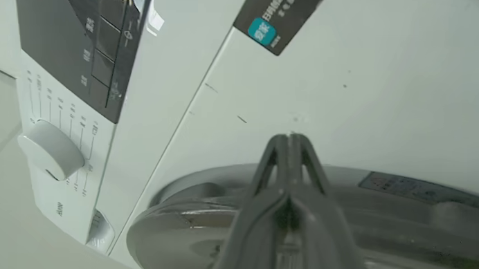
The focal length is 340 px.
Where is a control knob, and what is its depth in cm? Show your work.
Location: (51, 149)
Edge pixels: (31, 127), (71, 174)
Apparent size = sqrt((71 - 31)^2 + (174 - 127)^2) = 62 px
Physical size ≈ 5.2 cm
Depth = focal length * physical size / apparent size = 340 * 5.2 / 62 = 28.5 cm
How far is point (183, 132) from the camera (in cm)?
23.7
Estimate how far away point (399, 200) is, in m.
0.211
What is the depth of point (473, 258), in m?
0.182
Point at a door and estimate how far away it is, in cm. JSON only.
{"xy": [466, 267], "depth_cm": 18.2}
